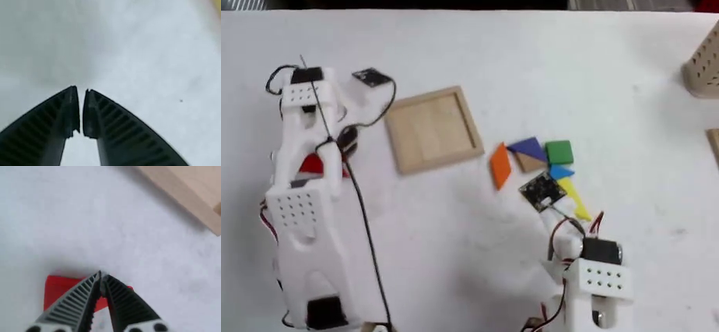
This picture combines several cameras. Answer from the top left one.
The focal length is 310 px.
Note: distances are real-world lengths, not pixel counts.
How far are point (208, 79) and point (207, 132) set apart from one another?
0.027 metres

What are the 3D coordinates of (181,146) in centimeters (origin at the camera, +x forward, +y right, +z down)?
(15.5, 3.4, 3.0)

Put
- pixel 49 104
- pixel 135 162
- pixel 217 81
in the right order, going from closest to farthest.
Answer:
pixel 135 162 < pixel 49 104 < pixel 217 81

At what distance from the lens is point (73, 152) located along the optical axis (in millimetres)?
150

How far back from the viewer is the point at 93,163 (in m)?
0.154

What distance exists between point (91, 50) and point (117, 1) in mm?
23

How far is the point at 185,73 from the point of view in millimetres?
139

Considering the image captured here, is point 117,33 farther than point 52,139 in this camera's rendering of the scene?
Yes

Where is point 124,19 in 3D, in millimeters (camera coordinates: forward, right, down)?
(126, 6, -26)

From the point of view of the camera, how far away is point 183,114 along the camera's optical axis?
0.148m

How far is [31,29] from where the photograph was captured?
0.124m

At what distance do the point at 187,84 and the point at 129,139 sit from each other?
2.08 inches

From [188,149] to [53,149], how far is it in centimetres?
7.8

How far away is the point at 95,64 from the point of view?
132mm

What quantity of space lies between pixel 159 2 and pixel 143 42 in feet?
0.058

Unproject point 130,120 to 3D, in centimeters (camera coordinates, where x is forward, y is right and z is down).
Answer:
(10.9, 0.7, 1.3)

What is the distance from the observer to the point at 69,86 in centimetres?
13.5

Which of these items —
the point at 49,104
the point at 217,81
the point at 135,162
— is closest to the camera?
the point at 135,162

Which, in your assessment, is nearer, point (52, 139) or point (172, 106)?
point (52, 139)

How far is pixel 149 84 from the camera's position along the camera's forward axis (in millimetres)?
139

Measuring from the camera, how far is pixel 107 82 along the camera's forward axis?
5.37 inches

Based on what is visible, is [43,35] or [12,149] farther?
[43,35]

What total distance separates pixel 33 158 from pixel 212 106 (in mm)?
89
